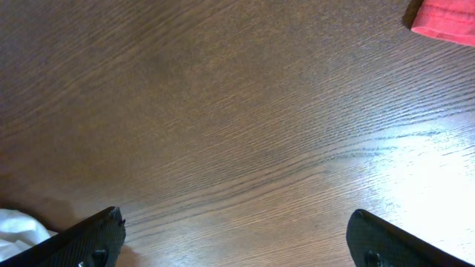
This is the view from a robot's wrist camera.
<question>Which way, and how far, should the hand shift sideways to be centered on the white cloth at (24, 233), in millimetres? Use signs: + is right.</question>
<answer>-275</answer>
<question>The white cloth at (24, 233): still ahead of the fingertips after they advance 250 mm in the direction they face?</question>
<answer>no</answer>
